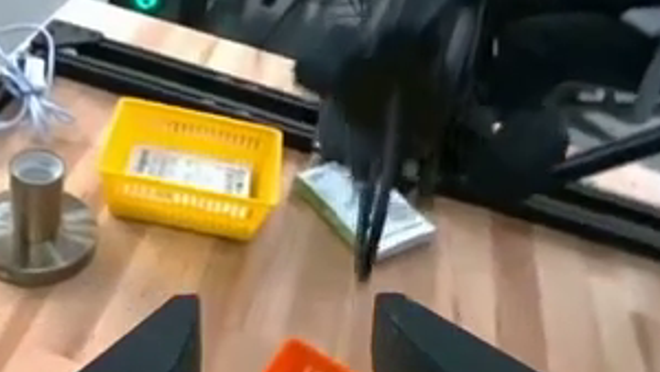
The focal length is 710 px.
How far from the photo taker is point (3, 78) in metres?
0.680

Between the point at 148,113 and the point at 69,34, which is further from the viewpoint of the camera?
the point at 69,34

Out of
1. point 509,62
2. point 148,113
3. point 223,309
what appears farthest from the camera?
point 148,113

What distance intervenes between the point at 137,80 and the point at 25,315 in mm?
337

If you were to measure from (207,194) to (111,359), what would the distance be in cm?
51.6

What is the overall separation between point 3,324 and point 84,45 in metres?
0.395

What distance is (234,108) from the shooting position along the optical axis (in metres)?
0.781

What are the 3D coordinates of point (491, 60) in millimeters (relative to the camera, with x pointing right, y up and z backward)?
(82, 65, -388)

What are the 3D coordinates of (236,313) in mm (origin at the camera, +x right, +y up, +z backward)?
(-77, -103, -569)

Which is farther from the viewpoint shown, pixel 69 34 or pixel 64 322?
pixel 69 34

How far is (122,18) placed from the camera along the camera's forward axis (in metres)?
0.881

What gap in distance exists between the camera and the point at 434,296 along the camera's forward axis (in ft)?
2.138

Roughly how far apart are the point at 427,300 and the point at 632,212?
11.99 inches

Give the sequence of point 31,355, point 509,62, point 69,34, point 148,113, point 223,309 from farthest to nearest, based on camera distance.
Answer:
1. point 69,34
2. point 148,113
3. point 223,309
4. point 31,355
5. point 509,62

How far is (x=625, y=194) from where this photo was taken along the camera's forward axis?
86.4cm

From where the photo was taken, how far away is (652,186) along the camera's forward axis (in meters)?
0.908

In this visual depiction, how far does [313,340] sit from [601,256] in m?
0.359

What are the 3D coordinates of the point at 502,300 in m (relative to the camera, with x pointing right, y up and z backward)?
(0.155, -0.105, -0.676)

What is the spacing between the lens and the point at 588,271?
2.449 feet

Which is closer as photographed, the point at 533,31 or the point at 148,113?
the point at 533,31

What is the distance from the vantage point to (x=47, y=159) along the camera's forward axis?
1.718ft

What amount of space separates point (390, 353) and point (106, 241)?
530mm

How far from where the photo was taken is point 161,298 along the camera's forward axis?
0.558m
